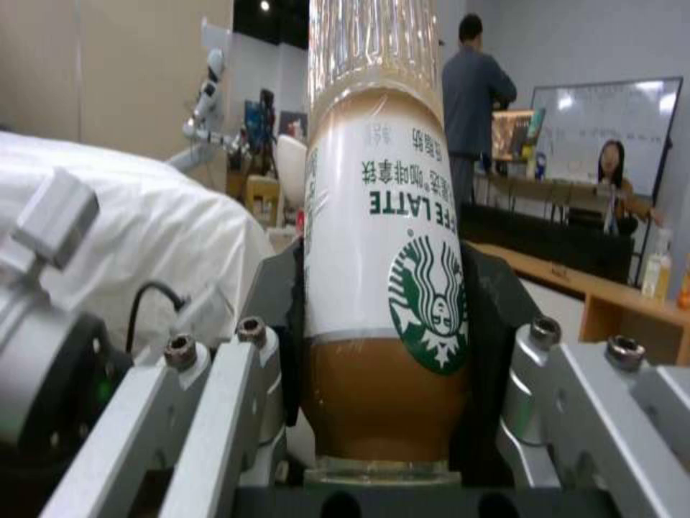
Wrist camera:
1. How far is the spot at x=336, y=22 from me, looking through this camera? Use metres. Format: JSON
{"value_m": 0.134}
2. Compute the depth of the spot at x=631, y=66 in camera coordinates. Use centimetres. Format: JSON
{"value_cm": 369.5}
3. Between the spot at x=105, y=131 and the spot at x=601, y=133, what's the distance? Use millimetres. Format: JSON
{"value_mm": 4894}
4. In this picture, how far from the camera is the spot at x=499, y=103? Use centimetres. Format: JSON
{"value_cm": 267.5}
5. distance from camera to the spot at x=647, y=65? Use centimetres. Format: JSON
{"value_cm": 358.7}
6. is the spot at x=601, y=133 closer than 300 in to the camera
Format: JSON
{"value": true}
